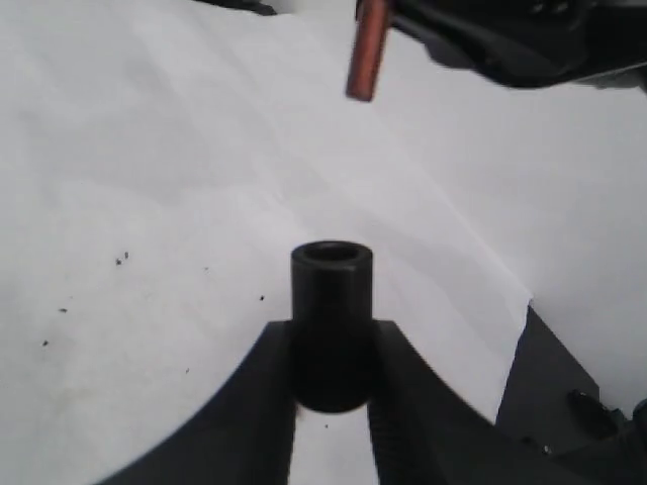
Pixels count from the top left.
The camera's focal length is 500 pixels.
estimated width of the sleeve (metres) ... 0.018
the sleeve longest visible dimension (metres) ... 0.038
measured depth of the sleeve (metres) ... 0.103
